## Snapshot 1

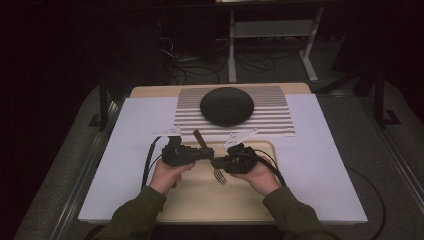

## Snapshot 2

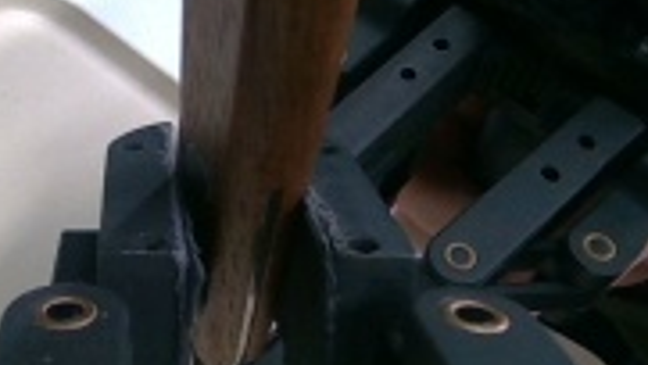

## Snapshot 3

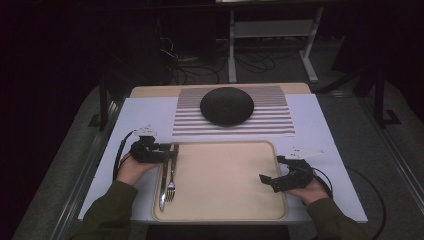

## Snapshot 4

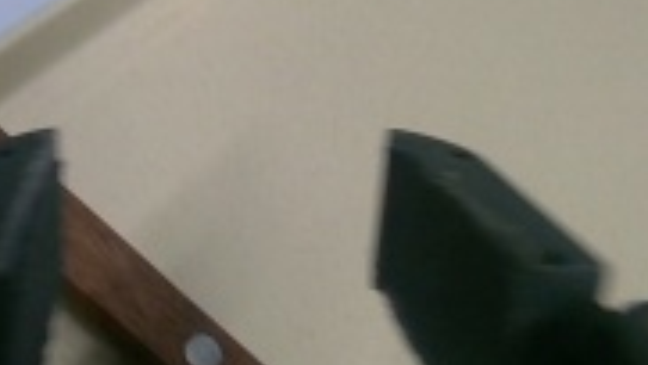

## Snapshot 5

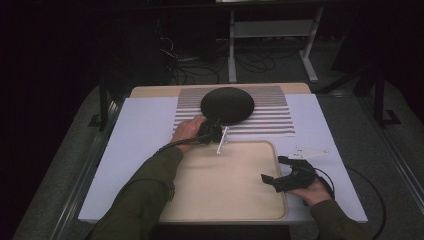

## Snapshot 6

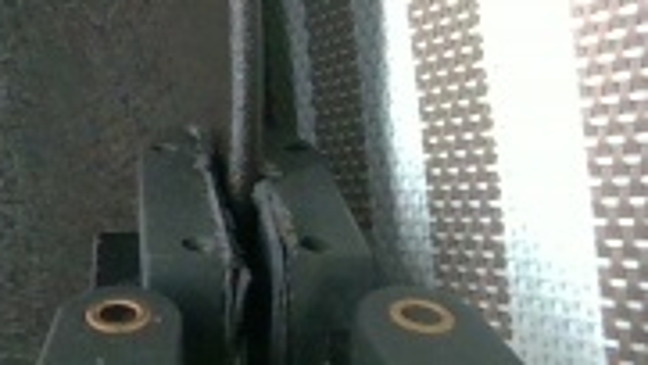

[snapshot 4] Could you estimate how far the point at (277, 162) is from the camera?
0.172 meters

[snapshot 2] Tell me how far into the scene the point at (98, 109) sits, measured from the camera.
0.290 meters

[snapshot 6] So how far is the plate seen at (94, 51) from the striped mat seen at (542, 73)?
0.120 meters

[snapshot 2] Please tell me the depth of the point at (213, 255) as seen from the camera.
0.092 meters

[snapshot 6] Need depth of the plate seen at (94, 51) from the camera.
0.178 meters

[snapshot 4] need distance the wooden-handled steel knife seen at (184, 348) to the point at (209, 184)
0.044 meters

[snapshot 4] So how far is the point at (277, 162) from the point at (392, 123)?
0.033 meters

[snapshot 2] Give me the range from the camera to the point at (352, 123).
0.152 meters

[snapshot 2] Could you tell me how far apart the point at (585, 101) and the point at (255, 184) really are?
0.104 meters

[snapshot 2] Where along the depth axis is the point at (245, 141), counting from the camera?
0.077 meters

